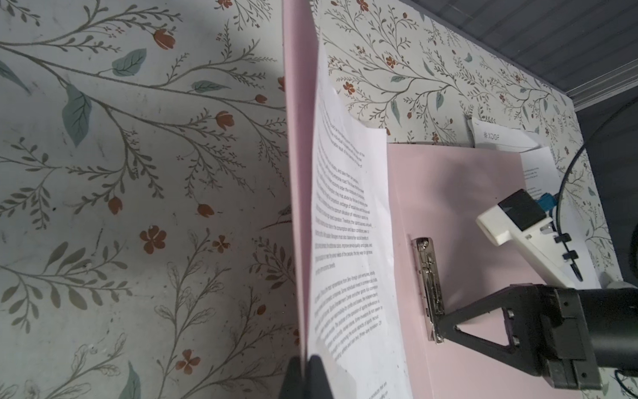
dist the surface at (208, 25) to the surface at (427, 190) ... 0.277 m.
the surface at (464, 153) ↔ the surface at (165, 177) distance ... 0.367 m.
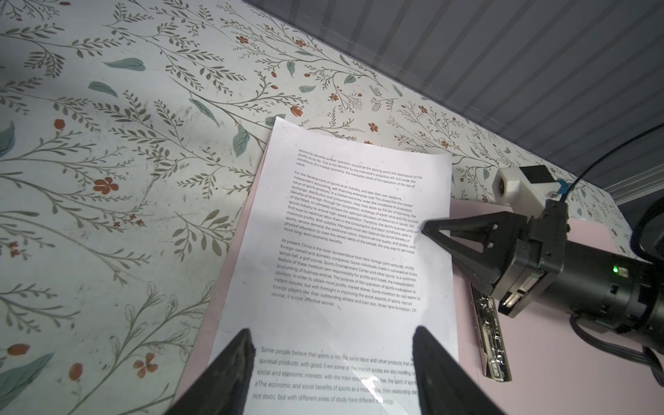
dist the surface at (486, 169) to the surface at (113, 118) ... 0.522 m.
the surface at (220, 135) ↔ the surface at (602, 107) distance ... 0.723 m.
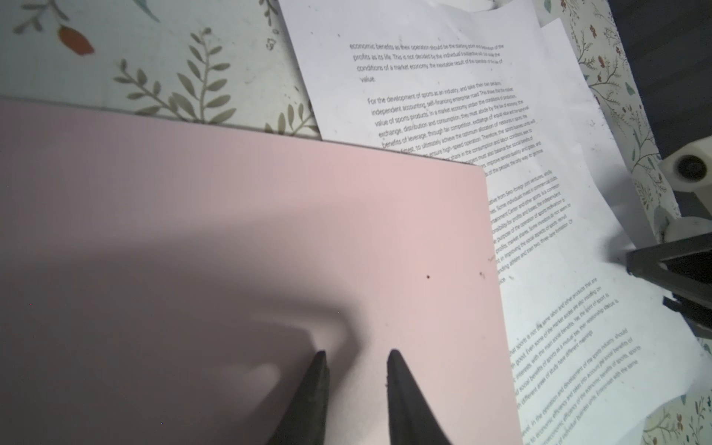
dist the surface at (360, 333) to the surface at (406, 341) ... 0.024 m.
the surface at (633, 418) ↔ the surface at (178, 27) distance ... 0.351 m.
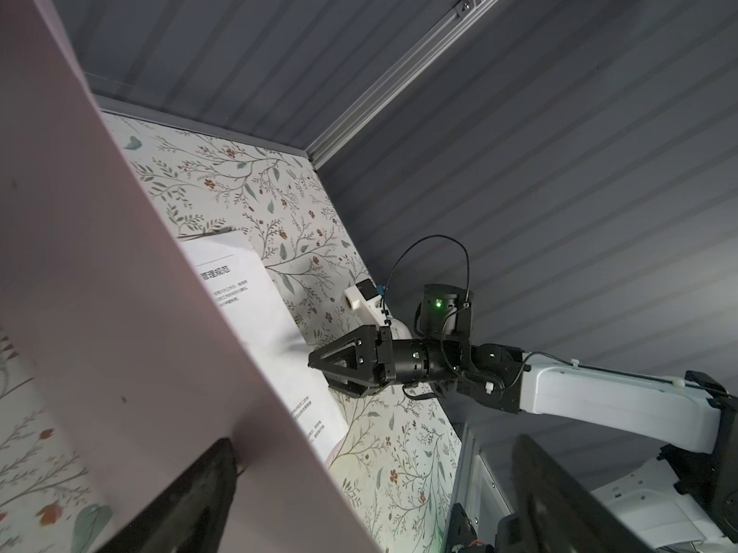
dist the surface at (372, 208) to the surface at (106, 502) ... 0.653 m.
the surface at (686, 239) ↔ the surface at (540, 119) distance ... 0.325 m.
